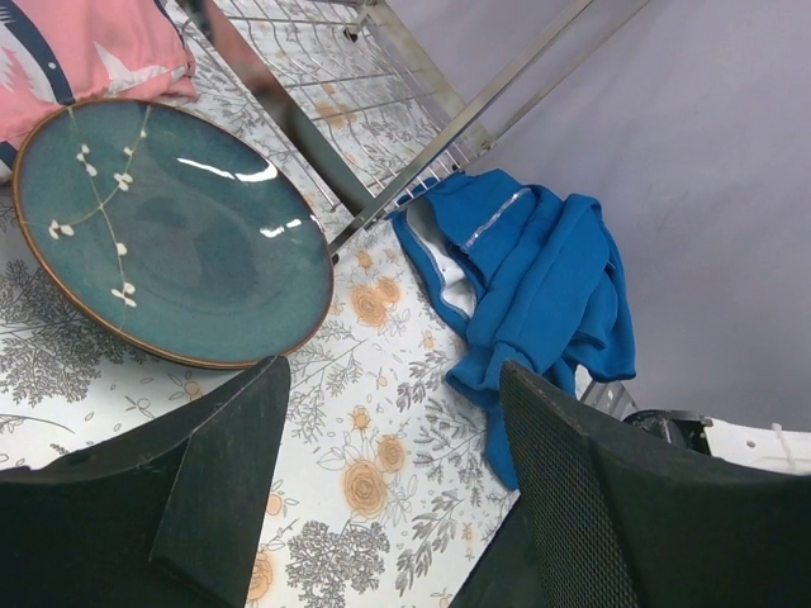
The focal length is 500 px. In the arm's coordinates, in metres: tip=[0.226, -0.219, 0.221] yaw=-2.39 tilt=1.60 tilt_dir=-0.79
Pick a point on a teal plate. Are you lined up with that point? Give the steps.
Teal plate: pixel (159, 221)
Spot straight below the gripper: (147, 533)
Gap right in the picture ≈ -0.067 m (measured parallel to the ground, though from here the point appears right of the landing spot)
Gap up in the picture ≈ 0.185 m
Picture right, in the arm's axes = (cos(yaw), sin(yaw)) = (cos(-2.39), sin(-2.39)) = (-0.731, -0.683)
Picture up, in the arm's axes = (-sin(yaw), cos(yaw)) = (0.683, -0.731)
Move = gap right × picture right + gap up × picture up = -0.067 × (-0.731, -0.683) + 0.185 × (0.683, -0.731) = (0.175, -0.089) m
New position = tip + move = (0.226, -0.219) + (0.175, -0.089) = (0.401, -0.308) m
Distance to move = √(0.175² + (-0.089)²) = 0.196 m
Lined up (within 0.02 m)? 0.196 ≥ 0.02, so no
